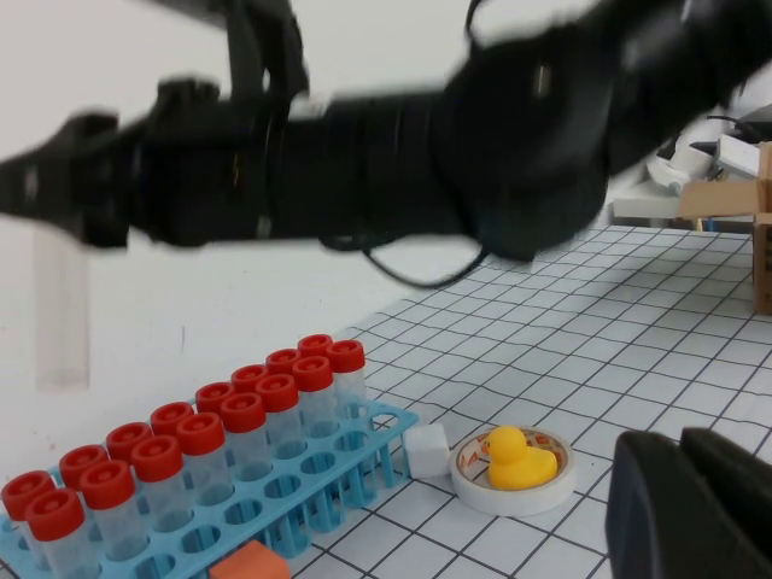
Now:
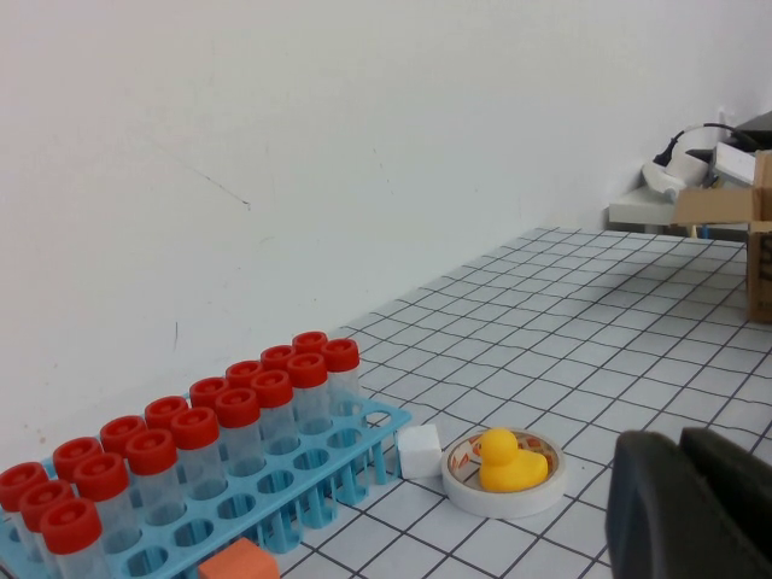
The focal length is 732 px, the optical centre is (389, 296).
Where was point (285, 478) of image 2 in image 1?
[292, 482]
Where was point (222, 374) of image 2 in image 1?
[227, 379]
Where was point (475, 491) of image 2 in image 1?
[485, 489]
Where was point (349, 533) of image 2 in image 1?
[359, 534]
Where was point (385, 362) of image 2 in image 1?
[392, 362]
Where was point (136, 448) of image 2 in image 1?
[143, 454]
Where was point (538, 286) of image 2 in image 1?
[544, 283]
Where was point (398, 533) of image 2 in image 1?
[408, 533]
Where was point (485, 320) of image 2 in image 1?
[491, 317]
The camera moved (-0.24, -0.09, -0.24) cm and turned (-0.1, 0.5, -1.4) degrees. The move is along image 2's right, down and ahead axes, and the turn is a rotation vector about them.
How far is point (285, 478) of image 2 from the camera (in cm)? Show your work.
Match in image 1: (292, 482)
Lens distortion: small
Without the rotation = (292, 482) rotated by (0.1, -0.5, 1.4) degrees = (281, 478)
Shift in x = 281 − 285 = -4 px, too small to triangulate
Estimated depth ≈ 52.2 cm
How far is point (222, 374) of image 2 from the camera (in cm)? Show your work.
Match in image 1: (227, 379)
Lens distortion: small
Without the rotation = (227, 379) rotated by (0.1, -0.5, 1.4) degrees = (218, 374)
Shift in x = 218 − 222 = -4 px, too small to triangulate
Estimated depth ≈ 79.7 cm
